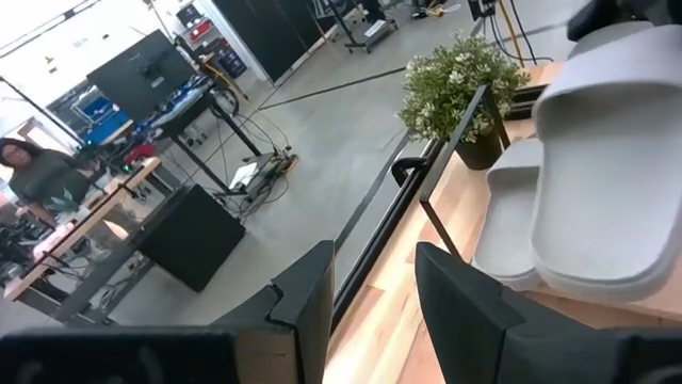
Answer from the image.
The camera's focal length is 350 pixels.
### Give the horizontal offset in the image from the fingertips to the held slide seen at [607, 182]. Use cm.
Right by 17.7 cm.

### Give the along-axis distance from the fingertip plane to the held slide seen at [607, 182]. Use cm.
About 13.6 cm.

